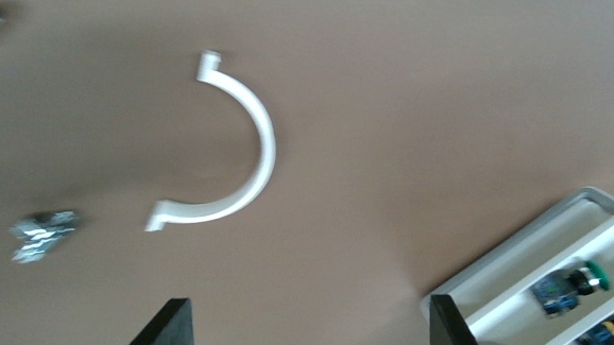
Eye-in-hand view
Along the tool axis, the white curved strip at (169, 210) sits beyond the tool tip by 264 mm.
Relative to the jaws, the side-to-side position of the white curved strip at (169, 210) is 167 mm to the left.
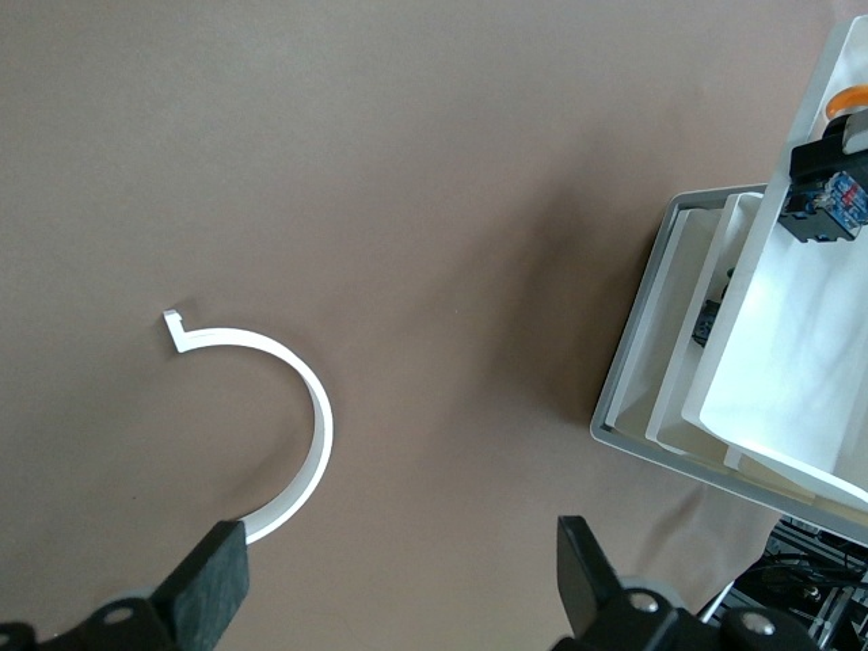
Along the tool axis, the white curved strip at (266, 518) sits beyond the tool tip by 226 mm.
Relative to the jaws, the side-to-side position of the white curved strip at (266, 518) is 121 mm to the left.
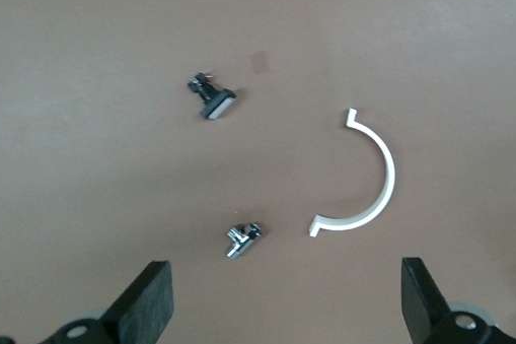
Along the tool axis, the white curved strip at (320, 222) sits beyond the tool tip by 402 mm.
Relative to the jaws, the side-to-side position of the white curved strip at (320, 222) is 21 mm to the right.
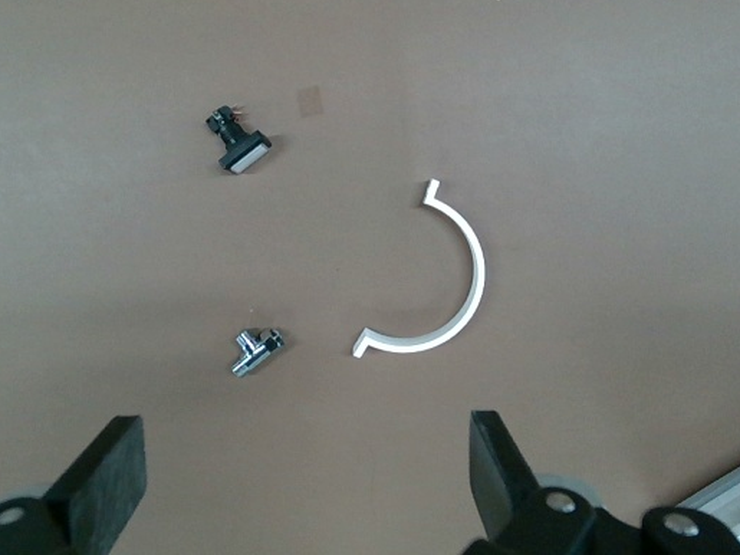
Along the tool axis, the white curved strip at (400, 345) sits beyond the tool tip by 390 mm.
Relative to the jaws, the side-to-side position of the white curved strip at (400, 345) is 65 mm to the right.
